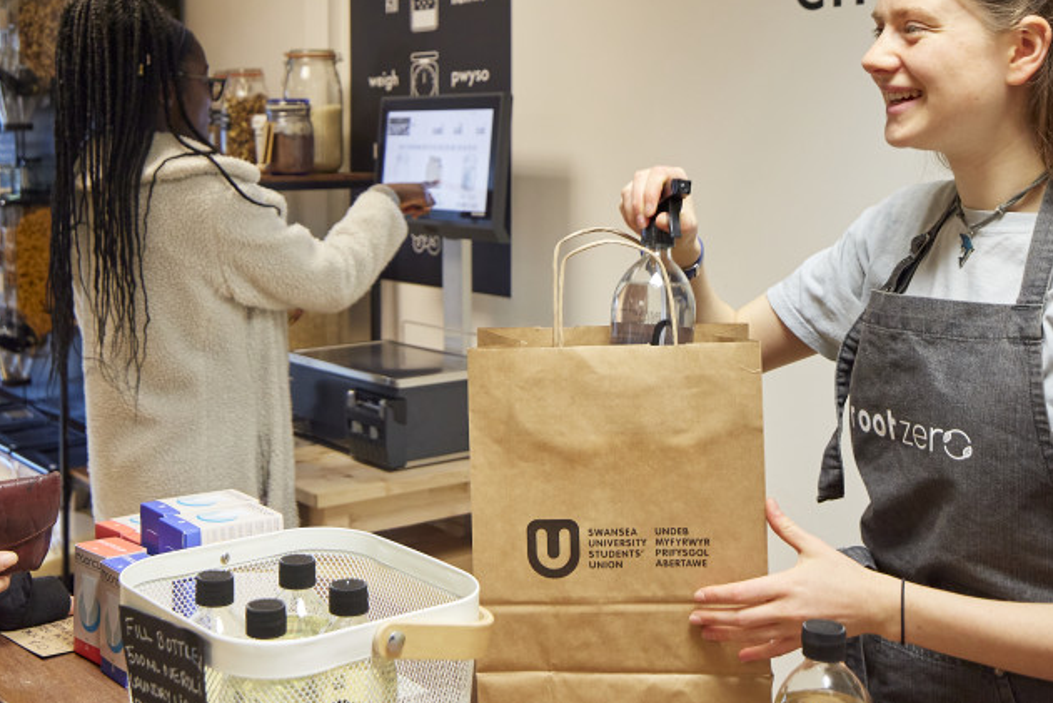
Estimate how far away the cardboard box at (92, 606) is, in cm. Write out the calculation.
Endpoints: (122, 537), (75, 653)
Actual span: about 14.0 cm
Apparent span = sqrt((122 - 75)^2 + (653 - 537)^2) = 125 px
Focal length: about 1440 px
Depth = focal length * actual span / apparent span = 1440 * 14.0 / 125 = 161.3 cm
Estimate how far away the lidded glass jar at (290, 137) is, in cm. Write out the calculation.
Endpoints: (290, 98), (290, 175)
Actual span: about 20.2 cm
Apparent span = 175 - 98 = 77 px
Depth = focal length * actual span / apparent span = 1440 * 20.2 / 77 = 377.8 cm
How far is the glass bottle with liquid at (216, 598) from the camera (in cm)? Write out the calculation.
Endpoints: (216, 568), (217, 634)
Actual span: about 5.2 cm
Apparent span = sqrt((217 - 216)^2 + (634 - 568)^2) = 66 px
Depth = focal length * actual span / apparent span = 1440 * 5.2 / 66 = 113.5 cm
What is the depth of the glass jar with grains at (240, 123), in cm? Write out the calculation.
Endpoints: (247, 68), (241, 159)
Actual span: about 25.4 cm
Apparent span = sqrt((247 - 241)^2 + (159 - 68)^2) = 91 px
Depth = focal length * actual span / apparent span = 1440 * 25.4 / 91 = 401.9 cm
